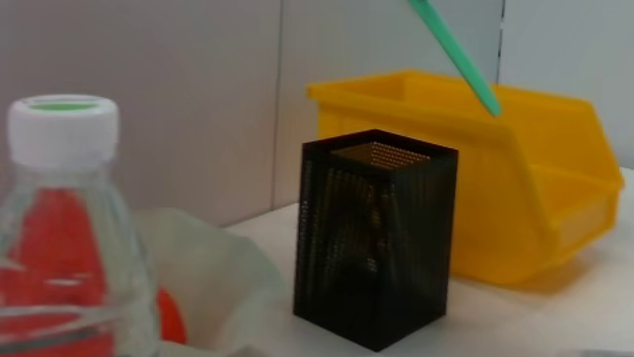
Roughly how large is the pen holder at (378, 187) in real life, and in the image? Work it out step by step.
True size: about 14.0 cm
Opposite edges: (368, 347), (381, 131)
Size in pixels = sqrt((381 - 368)^2 + (347 - 131)^2) = 216 px
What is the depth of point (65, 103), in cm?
25.8
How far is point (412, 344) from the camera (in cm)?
49.2
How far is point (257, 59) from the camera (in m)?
0.665
